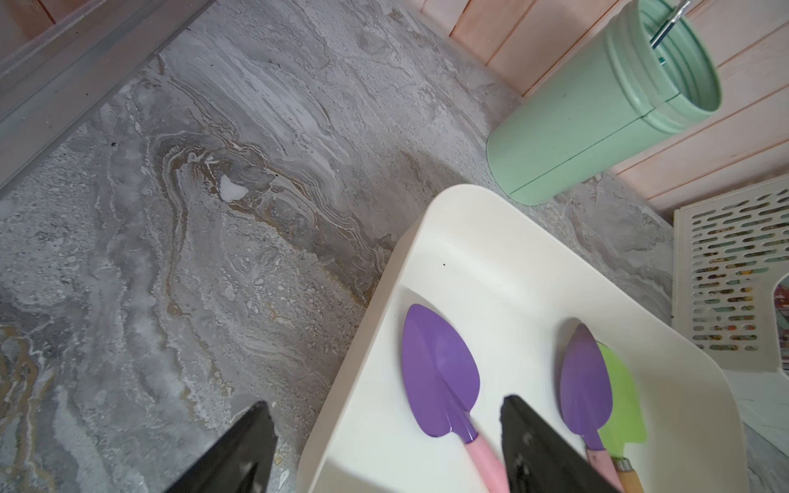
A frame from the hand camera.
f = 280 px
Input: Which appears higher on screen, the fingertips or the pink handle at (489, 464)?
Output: the fingertips
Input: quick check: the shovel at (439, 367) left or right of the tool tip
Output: right
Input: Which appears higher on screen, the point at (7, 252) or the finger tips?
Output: the point at (7, 252)
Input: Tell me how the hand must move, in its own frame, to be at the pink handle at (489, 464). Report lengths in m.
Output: 0.081 metres right, 0.153 metres down, 0.062 metres forward
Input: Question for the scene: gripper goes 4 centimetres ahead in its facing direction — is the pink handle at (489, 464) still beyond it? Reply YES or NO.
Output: YES
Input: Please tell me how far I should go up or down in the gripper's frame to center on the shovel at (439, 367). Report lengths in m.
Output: 0.091 metres down
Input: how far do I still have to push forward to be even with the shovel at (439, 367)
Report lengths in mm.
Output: 98 millimetres
